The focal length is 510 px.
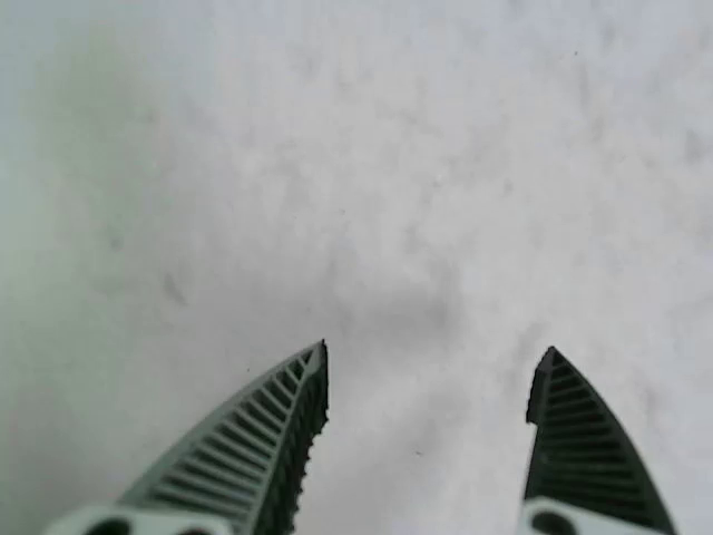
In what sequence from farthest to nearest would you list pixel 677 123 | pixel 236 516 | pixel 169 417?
1. pixel 169 417
2. pixel 677 123
3. pixel 236 516

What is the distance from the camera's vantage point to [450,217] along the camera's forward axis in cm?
13.5

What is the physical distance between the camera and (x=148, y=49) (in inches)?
5.75

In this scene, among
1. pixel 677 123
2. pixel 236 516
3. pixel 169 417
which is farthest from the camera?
pixel 169 417

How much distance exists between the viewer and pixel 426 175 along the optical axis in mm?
135

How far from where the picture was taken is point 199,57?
14.4cm

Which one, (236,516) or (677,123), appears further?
(677,123)

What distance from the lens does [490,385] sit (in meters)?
0.134

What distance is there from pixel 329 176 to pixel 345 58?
32 millimetres

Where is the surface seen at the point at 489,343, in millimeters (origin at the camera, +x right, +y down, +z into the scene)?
(38, 22, 134)

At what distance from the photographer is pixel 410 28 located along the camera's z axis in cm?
13.5

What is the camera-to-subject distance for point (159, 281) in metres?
0.147

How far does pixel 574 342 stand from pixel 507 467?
3.7 centimetres

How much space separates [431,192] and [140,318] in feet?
0.297

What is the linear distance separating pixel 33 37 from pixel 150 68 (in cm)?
3.9

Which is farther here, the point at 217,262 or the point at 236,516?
the point at 217,262

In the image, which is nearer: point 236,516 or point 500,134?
point 236,516

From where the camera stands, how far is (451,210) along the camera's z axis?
0.442ft

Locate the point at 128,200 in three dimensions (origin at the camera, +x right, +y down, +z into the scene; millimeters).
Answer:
(-63, -18, 148)

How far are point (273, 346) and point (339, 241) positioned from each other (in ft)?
0.114

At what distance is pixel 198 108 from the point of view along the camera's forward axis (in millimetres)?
144

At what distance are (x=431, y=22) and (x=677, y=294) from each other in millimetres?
94

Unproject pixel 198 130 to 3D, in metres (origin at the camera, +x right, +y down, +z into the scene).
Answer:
(-0.041, -0.037, 0.144)
